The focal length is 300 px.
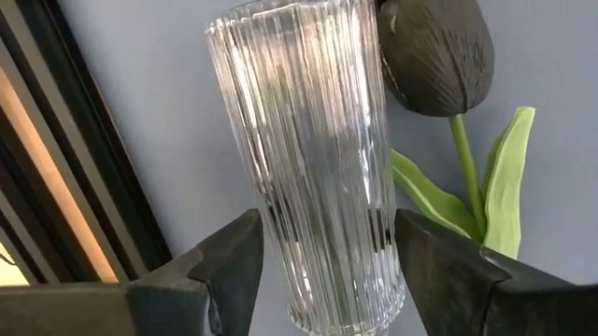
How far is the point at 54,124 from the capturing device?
130 mm

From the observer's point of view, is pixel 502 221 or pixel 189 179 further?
pixel 189 179

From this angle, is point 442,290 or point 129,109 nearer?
point 442,290

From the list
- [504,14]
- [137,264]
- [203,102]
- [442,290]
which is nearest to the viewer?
[442,290]

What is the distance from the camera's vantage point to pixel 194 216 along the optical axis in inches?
5.69

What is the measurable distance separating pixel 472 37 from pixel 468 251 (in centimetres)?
5.7

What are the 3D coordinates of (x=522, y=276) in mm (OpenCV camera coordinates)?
(45, 21, 60)

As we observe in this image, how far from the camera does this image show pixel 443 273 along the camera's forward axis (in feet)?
0.246

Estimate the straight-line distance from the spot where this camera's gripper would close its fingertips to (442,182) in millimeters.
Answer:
50

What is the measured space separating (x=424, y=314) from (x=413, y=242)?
0.066 feet

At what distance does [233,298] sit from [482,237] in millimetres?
101

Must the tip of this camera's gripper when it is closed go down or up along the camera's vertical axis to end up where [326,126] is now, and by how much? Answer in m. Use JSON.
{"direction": "up", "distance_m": 0.032}

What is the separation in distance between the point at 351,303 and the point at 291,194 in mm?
45

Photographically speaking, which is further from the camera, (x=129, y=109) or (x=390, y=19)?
(x=129, y=109)

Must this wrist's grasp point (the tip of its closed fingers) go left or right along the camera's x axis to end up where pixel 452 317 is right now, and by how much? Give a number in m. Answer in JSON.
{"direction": "right", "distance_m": 0.026}

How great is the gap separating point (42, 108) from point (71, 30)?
38 mm

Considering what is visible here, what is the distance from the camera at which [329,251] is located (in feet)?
0.323

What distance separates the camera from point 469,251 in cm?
7.2

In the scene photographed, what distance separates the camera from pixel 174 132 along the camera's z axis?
0.128 meters

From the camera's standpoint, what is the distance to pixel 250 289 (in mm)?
86

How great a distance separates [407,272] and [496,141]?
2.46 inches

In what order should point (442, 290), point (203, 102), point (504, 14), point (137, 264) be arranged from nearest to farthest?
point (442, 290) → point (504, 14) → point (203, 102) → point (137, 264)

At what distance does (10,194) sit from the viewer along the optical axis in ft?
0.480

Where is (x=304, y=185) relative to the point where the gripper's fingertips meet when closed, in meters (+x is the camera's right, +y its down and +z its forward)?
(-0.009, -0.014, -0.018)

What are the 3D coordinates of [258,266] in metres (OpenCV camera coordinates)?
(-0.014, 0.030, 0.093)

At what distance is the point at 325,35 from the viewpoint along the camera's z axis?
79mm

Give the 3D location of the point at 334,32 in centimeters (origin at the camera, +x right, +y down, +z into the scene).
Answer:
(0.9, -3.6, 7.9)
